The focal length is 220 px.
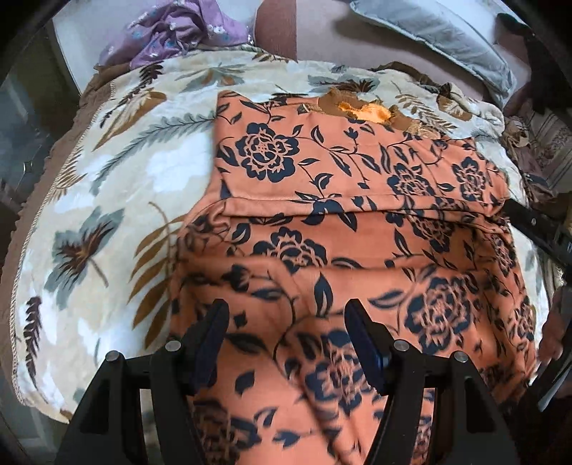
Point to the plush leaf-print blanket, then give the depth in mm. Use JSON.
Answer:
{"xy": [118, 200], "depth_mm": 209}

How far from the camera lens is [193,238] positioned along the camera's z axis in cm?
16.6

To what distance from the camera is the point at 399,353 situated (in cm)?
6.8

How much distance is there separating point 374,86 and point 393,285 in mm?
425

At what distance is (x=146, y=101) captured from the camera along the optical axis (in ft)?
0.890

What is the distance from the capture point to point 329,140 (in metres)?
0.240

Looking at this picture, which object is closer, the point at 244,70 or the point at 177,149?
the point at 177,149

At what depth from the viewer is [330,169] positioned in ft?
0.727

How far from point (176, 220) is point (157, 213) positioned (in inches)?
1.02

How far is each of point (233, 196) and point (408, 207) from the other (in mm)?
177

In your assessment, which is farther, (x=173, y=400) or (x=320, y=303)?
(x=320, y=303)

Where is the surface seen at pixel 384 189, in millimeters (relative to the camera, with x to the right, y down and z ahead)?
(108, -62, 216)

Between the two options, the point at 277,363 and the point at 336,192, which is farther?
the point at 336,192

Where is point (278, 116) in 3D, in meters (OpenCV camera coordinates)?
(-0.008, -0.164, 0.243)

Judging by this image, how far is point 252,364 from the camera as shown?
14.9cm

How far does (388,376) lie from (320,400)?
101mm

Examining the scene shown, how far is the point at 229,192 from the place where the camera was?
0.612 ft

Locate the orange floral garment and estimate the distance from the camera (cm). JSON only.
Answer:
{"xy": [340, 222], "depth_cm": 21.2}

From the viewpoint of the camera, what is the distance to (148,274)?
174 millimetres

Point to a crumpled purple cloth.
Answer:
[171, 32]
